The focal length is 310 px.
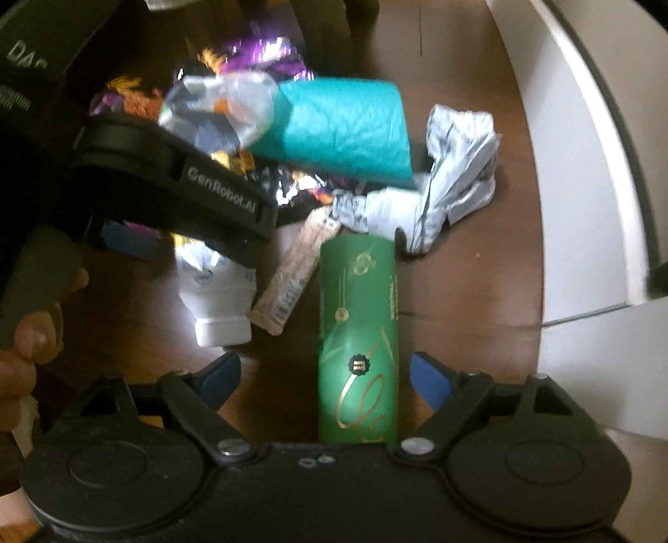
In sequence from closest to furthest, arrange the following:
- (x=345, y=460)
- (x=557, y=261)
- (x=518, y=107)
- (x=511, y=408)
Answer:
(x=345, y=460)
(x=511, y=408)
(x=557, y=261)
(x=518, y=107)

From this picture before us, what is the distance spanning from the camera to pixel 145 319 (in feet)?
0.754

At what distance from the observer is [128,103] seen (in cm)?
19.9

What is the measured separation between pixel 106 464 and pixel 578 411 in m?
0.113

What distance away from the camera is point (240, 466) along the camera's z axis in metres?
0.051

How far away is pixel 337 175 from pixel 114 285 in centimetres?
22.0

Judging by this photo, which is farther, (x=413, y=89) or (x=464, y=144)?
(x=413, y=89)

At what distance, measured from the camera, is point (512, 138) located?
0.223m

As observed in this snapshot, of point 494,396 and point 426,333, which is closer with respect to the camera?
point 494,396

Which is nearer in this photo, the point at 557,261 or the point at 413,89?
the point at 557,261

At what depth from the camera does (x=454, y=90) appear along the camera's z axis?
9.67 inches

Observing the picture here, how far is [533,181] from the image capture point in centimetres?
20.9

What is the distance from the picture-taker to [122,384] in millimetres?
74

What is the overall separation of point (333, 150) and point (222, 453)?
0.596 ft

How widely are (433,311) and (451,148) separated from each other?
0.369 feet

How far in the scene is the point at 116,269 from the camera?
243mm

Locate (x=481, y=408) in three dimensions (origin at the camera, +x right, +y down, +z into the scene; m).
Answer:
(0.043, 0.036, 0.073)

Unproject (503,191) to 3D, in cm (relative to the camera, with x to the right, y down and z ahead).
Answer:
(13.9, -6.9, 21.0)

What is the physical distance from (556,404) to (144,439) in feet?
0.353

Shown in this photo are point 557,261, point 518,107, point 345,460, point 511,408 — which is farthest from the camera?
point 518,107

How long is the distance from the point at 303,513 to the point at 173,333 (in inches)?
8.56

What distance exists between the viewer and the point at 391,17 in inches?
11.34

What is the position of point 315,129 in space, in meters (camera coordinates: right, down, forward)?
(-0.006, -0.096, 0.185)
